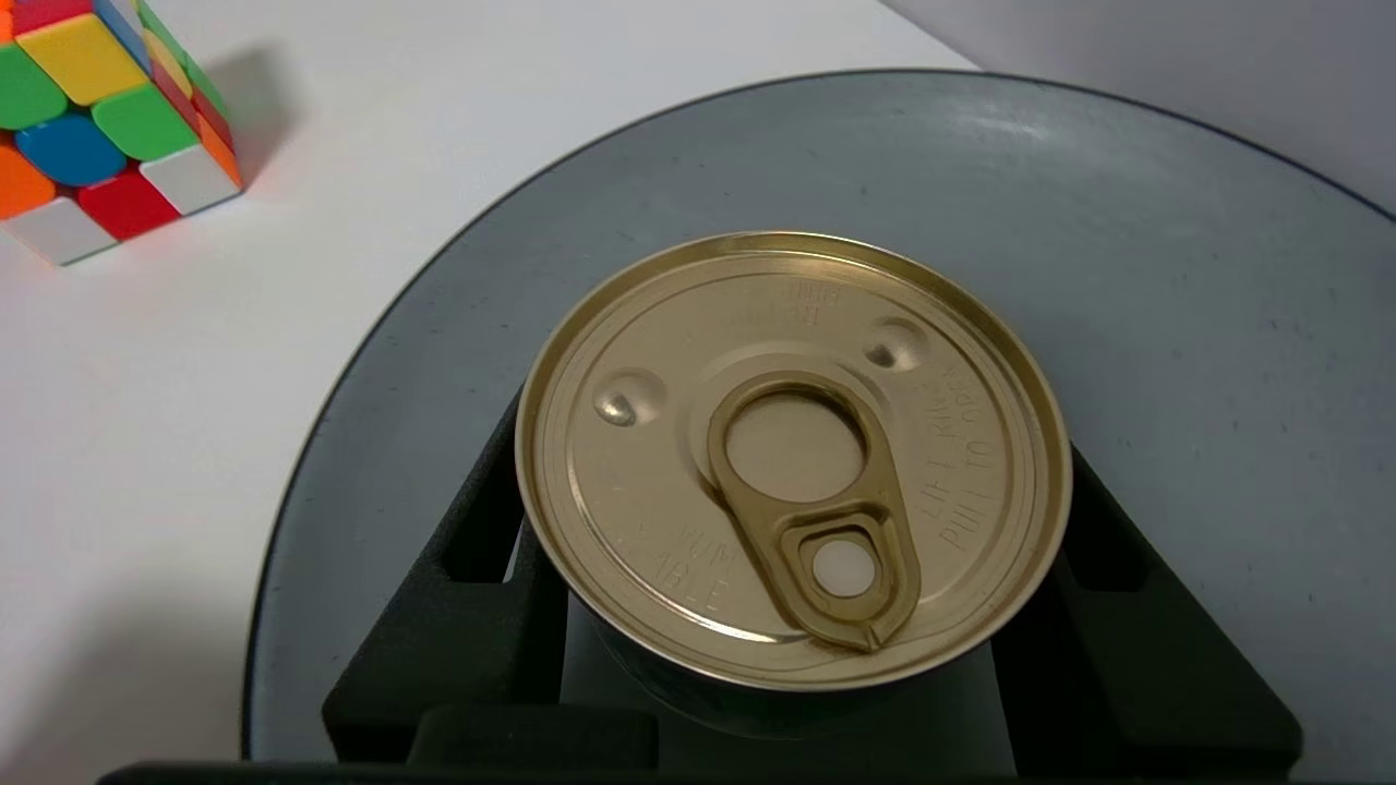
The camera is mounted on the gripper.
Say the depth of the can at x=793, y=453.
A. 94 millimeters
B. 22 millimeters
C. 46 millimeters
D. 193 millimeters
A. 94 millimeters
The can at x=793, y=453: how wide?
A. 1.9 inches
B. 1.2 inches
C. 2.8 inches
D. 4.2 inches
C. 2.8 inches
